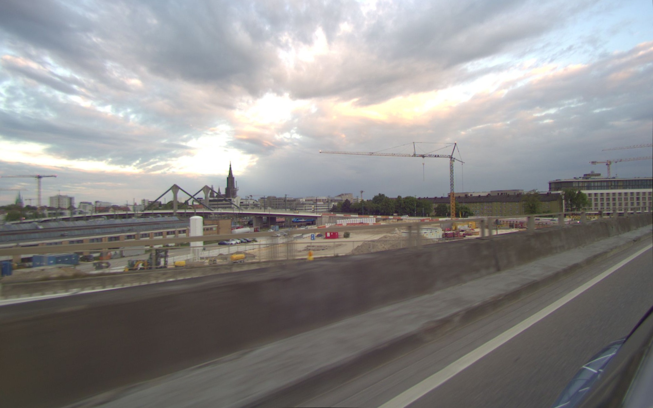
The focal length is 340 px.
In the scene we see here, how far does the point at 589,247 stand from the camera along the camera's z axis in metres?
9.45

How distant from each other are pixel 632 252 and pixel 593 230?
127 centimetres

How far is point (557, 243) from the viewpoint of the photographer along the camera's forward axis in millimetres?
8490

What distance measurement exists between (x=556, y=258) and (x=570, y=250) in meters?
1.53

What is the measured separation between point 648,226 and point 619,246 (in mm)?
8855

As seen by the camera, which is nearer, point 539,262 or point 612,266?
point 539,262

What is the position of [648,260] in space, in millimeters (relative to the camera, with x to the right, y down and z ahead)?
(8051, 1437, 8326)

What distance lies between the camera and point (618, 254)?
9.37m

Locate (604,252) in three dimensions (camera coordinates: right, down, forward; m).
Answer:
(7.37, 1.30, 8.83)

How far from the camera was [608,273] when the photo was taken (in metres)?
7.03

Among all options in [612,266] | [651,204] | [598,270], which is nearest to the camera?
[598,270]

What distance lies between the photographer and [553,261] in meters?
7.38

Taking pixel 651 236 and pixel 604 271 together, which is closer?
pixel 604 271

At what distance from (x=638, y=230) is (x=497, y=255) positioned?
13100 millimetres

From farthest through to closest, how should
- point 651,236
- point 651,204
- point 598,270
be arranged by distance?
point 651,204 → point 651,236 → point 598,270

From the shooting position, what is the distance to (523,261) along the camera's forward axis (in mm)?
6955

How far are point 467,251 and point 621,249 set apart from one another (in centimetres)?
779

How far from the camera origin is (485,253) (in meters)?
6.02

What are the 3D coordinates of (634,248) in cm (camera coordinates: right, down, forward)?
(970, 145, 1048)

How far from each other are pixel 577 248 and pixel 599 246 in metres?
0.83

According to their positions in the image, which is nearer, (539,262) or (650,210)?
(539,262)

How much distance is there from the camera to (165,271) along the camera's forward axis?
56980mm

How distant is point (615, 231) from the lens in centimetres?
1255
